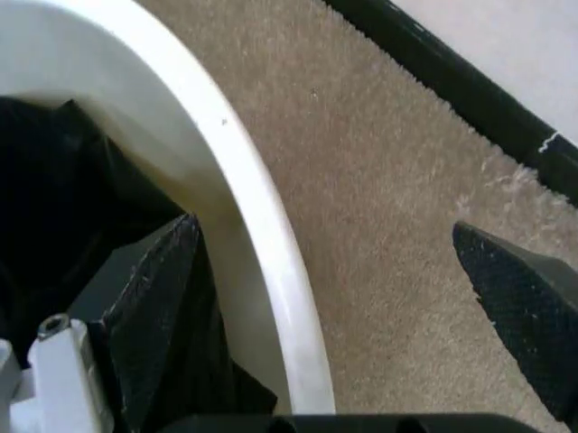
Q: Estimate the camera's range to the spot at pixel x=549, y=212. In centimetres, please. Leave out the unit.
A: 30.1
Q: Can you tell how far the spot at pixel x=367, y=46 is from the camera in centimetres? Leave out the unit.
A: 35.0
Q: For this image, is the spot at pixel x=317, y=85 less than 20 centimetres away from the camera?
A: no
